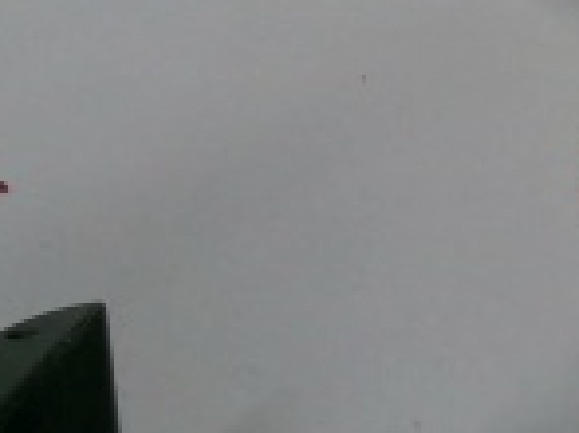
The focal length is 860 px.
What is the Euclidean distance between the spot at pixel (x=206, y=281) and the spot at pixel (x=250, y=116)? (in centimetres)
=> I'd say 3.7 centimetres.
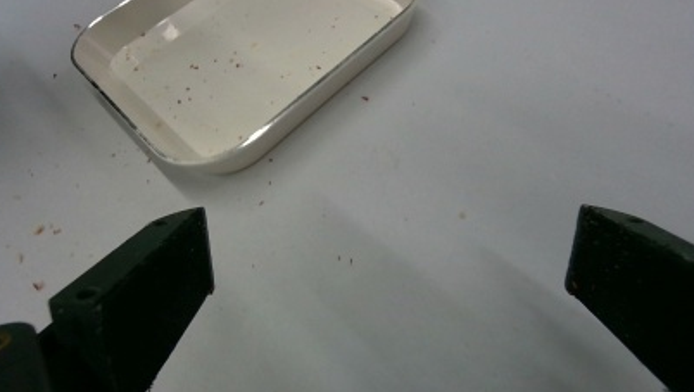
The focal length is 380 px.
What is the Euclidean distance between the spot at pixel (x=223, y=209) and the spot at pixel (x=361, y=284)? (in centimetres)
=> I'd say 6.6 centimetres.
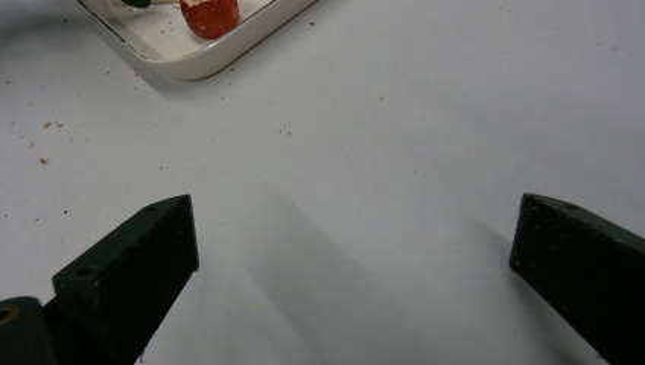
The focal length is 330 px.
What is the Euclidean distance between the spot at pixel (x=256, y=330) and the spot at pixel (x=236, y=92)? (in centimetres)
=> I'd say 11.3 centimetres.
